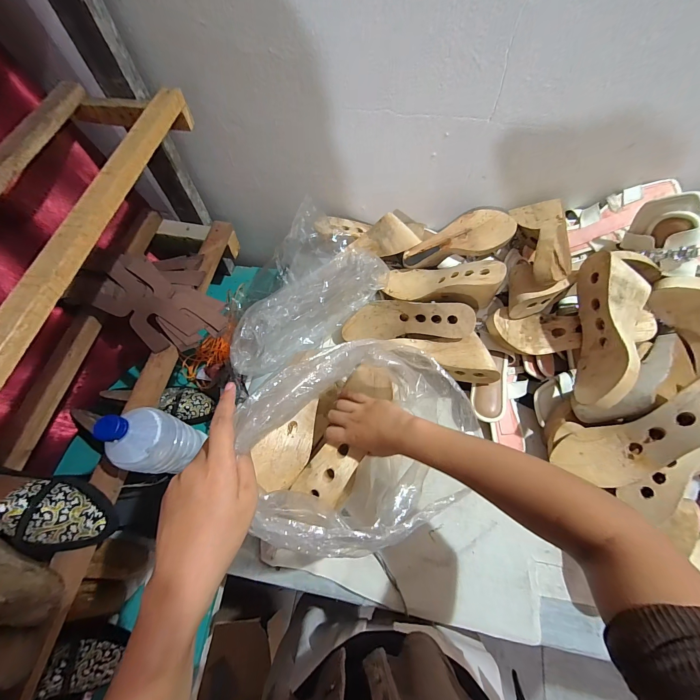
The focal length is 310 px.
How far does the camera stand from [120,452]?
1.355ft

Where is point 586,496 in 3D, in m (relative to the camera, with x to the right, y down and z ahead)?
(0.200, 0.124, 0.261)

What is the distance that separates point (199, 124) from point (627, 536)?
80.7 centimetres

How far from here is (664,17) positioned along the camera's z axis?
362 mm

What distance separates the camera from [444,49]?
1.372 ft

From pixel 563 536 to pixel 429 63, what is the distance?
591 mm

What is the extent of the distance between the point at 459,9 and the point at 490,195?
28.4cm

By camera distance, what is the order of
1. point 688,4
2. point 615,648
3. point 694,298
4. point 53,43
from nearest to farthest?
point 615,648
point 688,4
point 694,298
point 53,43

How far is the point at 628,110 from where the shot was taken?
1.451ft

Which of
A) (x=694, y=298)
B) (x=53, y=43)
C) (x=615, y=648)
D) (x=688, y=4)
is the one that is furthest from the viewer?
(x=53, y=43)

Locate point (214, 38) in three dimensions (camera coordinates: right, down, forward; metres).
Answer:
(-0.200, -0.458, 0.455)

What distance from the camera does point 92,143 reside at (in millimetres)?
577

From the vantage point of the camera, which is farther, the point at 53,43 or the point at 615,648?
the point at 53,43

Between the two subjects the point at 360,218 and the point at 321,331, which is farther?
the point at 360,218

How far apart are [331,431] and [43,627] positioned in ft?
1.37

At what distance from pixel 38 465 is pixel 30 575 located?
0.901 ft

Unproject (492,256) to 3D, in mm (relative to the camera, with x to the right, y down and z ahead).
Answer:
(274, -180, 595)

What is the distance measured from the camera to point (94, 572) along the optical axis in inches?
19.66

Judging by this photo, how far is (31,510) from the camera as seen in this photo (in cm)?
38.8

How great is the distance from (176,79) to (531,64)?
21.18 inches

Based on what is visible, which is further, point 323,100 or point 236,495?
point 323,100

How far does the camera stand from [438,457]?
333 millimetres

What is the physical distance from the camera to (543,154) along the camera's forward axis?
51.6cm
